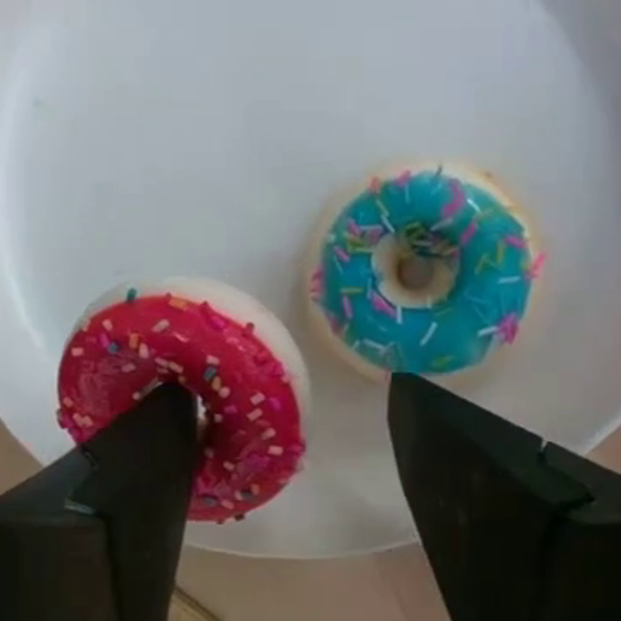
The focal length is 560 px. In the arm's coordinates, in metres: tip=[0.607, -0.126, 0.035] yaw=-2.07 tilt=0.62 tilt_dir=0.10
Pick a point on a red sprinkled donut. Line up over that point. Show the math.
Red sprinkled donut: pixel (250, 390)
Going straight down, the gripper lands at: (304, 402)
Offset right in the picture ≈ -0.004 m
Offset up in the picture ≈ 0.003 m
Picture right, in the arm's axes = (cos(yaw), sin(yaw)) = (cos(-2.07), sin(-2.07)) = (-0.479, -0.878)
Picture up, in the arm's axes = (-sin(yaw), cos(yaw)) = (0.878, -0.479)
Move = offset right × picture right + offset up × picture up = -0.004 × (-0.479, -0.878) + 0.003 × (0.878, -0.479) = (0.005, 0.002) m
Target = tip + move = (0.607, -0.126) + (0.005, 0.002) = (0.612, -0.124) m
Length of the move = √(0.005² + 0.002²) = 0.005 m
Lined up before moving (within 0.02 m)? 0.005 < 0.02, so yes
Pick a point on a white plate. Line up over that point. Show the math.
White plate: pixel (219, 121)
Going straight down, the gripper lands at: (304, 402)
Offset right in the picture ≈ -0.031 m
Offset up in the picture ≈ 0.075 m
Picture right, in the arm's axes = (cos(yaw), sin(yaw)) = (cos(-2.07), sin(-2.07)) = (-0.479, -0.878)
Picture up, in the arm's axes = (-sin(yaw), cos(yaw)) = (0.878, -0.479)
Move = offset right × picture right + offset up × picture up = -0.031 × (-0.479, -0.878) + 0.075 × (0.878, -0.479) = (0.081, -0.009) m
Target = tip + move = (0.607, -0.126) + (0.081, -0.009) = (0.688, -0.135) m
Length of the move = √(0.081² + (-0.009)²) = 0.081 m
Lined up before moving (within 0.02 m)? 0.081 ≥ 0.02, so no
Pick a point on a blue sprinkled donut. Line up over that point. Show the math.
Blue sprinkled donut: pixel (425, 266)
Going straight down, the gripper lands at: (304, 402)
Offset right in the picture ≈ 0.022 m
Offset up in the picture ≈ 0.029 m
Picture right, in the arm's axes = (cos(yaw), sin(yaw)) = (cos(-2.07), sin(-2.07)) = (-0.479, -0.878)
Picture up, in the arm's axes = (-sin(yaw), cos(yaw)) = (0.878, -0.479)
Move = offset right × picture right + offset up × picture up = 0.022 × (-0.479, -0.878) + 0.029 × (0.878, -0.479) = (0.015, -0.033) m
Target = tip + move = (0.607, -0.126) + (0.015, -0.033) = (0.622, -0.159) m
Length of the move = √(0.015² + (-0.033)²) = 0.036 m
Lined up before moving (within 0.02 m)? 0.036 ≥ 0.02, so no
